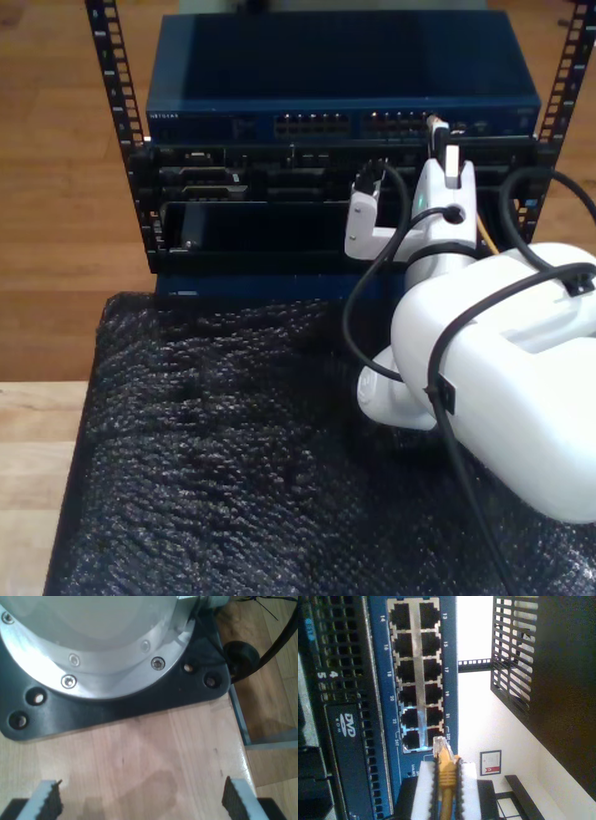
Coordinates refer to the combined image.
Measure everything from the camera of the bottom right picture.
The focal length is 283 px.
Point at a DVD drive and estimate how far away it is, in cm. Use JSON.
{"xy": [345, 750], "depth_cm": 15.3}
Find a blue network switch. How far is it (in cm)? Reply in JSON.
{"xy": [391, 710], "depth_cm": 16.0}
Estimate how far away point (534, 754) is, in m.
3.63
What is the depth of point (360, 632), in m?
0.13
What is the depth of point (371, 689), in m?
0.14
